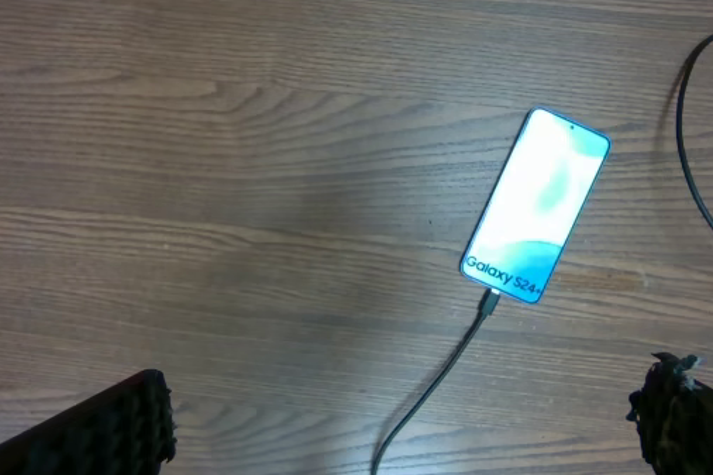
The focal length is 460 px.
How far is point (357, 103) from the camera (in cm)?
39.5
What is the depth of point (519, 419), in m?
0.411
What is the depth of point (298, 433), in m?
0.411
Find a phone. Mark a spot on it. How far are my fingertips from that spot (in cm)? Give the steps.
Where the fingertips would meet: at (388, 395), depth ≈ 9.5 cm
Phone: at (555, 161), depth ≈ 38.9 cm
Forward = object depth − fingertip depth = 38.9 − 9.5 = 29.4 cm
Right of the fingertips ≈ 14.0 cm
Down from the fingertips ≈ -9.5 cm
Total distance = √(forward² + right² + down²) = √(29.4² + 14.0² + (-9.5)²) = 33.9 cm
